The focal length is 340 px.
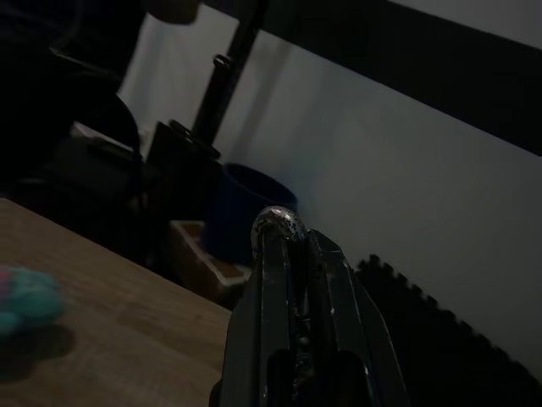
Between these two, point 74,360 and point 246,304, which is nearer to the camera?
point 246,304

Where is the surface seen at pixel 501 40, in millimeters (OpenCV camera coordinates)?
(616, -439, 902)

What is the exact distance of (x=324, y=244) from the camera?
0.091m

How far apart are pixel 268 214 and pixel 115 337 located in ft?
0.793

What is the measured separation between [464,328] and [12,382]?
1.031 metres

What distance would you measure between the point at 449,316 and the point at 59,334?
0.982m

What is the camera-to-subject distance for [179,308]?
342 mm

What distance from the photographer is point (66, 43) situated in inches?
28.79

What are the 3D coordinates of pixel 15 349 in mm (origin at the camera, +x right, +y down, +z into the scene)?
(-183, 104, 239)

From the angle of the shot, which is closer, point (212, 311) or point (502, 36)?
point (212, 311)

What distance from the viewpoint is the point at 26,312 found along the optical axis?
0.743 ft

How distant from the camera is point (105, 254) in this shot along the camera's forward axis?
36.1 cm

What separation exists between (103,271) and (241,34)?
102.1 cm

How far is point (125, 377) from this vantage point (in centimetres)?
25.5

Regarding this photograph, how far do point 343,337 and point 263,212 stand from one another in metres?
0.052

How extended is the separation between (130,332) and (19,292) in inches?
3.71

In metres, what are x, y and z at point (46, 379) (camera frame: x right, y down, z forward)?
(-0.156, 0.121, 0.231)

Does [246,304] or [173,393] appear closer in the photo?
[246,304]

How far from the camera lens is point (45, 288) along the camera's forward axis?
9.69 inches

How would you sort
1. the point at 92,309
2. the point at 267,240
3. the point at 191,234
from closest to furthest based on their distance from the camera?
the point at 267,240 < the point at 92,309 < the point at 191,234

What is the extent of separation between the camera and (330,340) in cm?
6.6

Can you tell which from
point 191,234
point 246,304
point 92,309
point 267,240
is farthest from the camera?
point 191,234

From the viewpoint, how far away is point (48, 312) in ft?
0.780
